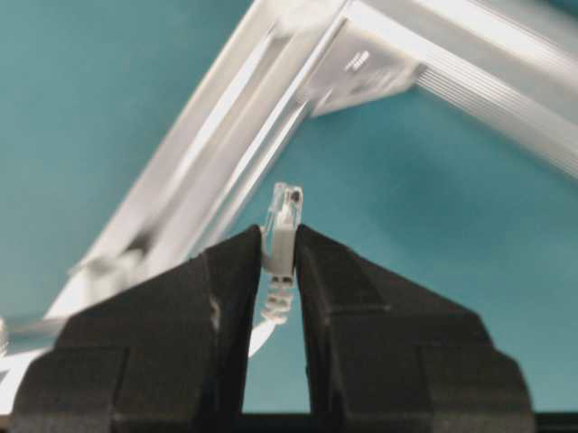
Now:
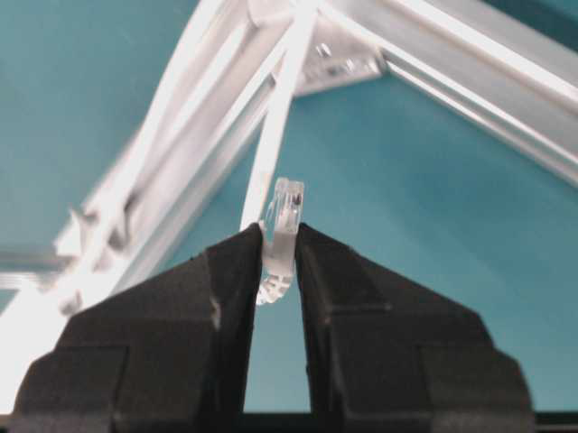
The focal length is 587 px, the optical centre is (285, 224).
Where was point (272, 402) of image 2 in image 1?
out of view
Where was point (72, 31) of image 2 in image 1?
[44, 68]
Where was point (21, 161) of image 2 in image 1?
out of view
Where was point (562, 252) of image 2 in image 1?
out of view
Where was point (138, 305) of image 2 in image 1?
on the gripper
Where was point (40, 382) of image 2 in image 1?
on the gripper
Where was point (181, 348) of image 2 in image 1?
on the gripper
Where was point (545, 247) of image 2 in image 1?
out of view
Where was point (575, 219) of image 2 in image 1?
out of view
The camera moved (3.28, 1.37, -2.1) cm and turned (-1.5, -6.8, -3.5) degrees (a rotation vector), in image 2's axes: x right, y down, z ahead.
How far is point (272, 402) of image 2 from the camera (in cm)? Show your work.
Match in image 1: out of view, so can't triangulate
Estimated depth: about 23.0 cm
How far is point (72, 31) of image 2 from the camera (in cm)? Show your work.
Match in image 1: (44, 68)
Lens distortion: small
Corrected for the turn = (44, 68) rotated by (1.5, 6.8, 3.5) degrees = (130, 46)
Shift in x = 130 - 72 = 58 px
Pixels from centre = 130 - 285 = -155 px
Depth = (focal length * move right - pixels from centre * move ahead) / shift = (587 * 3.28 - (-155) * (-2.1)) / 58 = (1925.36 - 325.5) / 58 = 1599.86 / 58 = 27.6 cm
